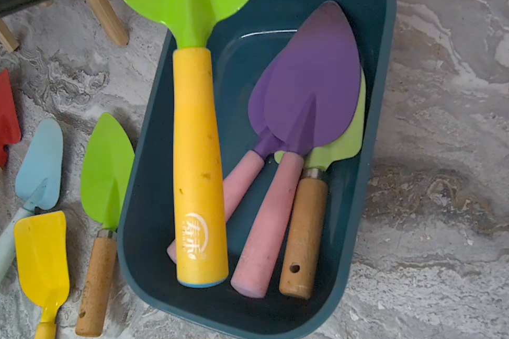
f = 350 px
Prompt: For a person standing opposite the camera and facing it, which side of the wooden handle at column 105, row 246 is the yellow handle at column 200, row 217 on from their point of view, right or left?
Response: Left.

Prompt: If the wooden handle at column 105, row 246 were nudged toward the picture's centre line, which way would it travel, left or right?
Response: Right.

